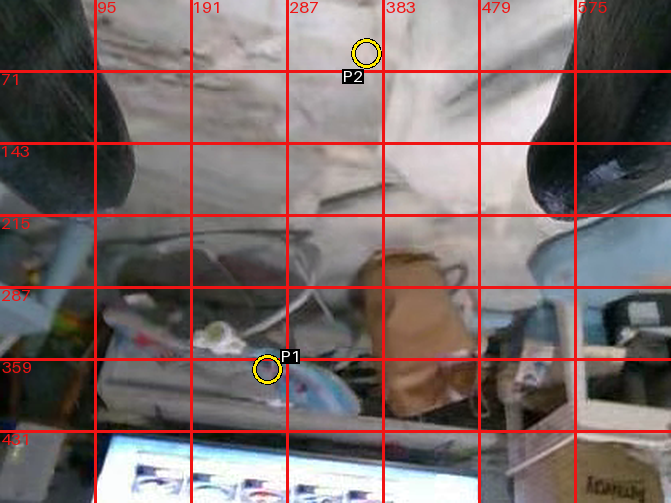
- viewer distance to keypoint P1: 178 centimeters
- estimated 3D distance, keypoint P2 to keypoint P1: 98 centimeters
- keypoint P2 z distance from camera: 109 centimeters
